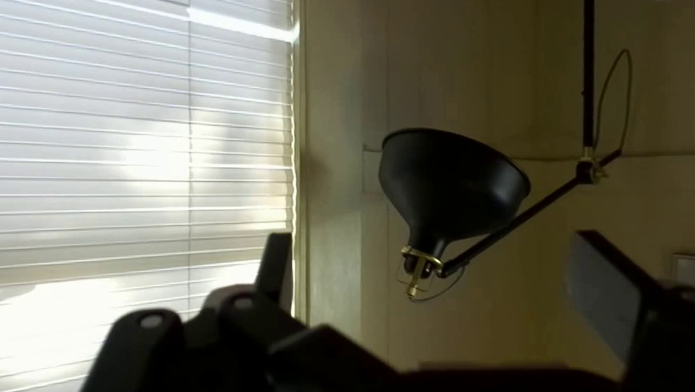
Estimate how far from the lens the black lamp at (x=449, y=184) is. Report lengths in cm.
62.2 cm.
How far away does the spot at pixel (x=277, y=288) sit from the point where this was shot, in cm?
Looks like 12.5 cm.
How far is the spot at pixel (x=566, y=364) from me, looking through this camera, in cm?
It's roughly 126.3 cm from the lens.
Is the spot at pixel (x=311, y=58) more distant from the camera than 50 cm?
yes
